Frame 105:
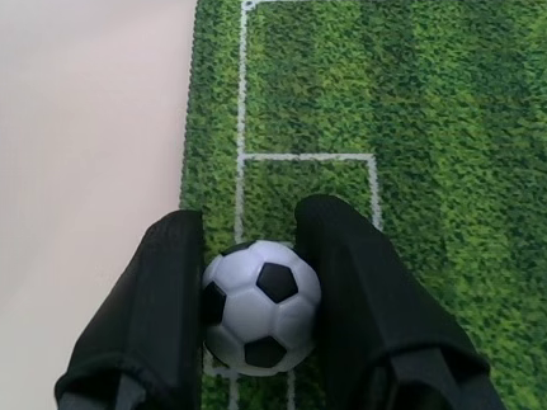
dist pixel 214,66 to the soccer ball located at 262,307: 7 centimetres
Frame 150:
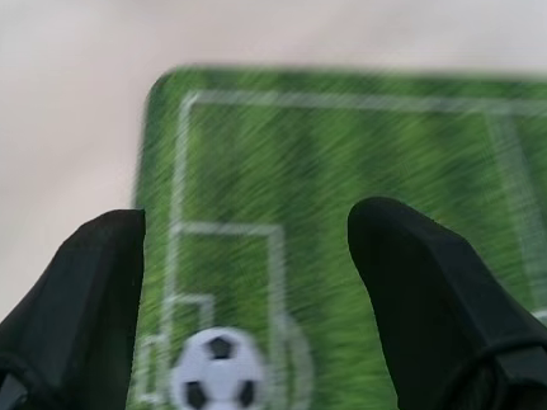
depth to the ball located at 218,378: 13 centimetres
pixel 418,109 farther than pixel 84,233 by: 9 centimetres
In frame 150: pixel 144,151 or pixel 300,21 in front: pixel 144,151
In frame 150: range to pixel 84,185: 15 centimetres
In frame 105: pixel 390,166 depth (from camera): 11 centimetres
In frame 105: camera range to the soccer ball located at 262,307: 8 centimetres
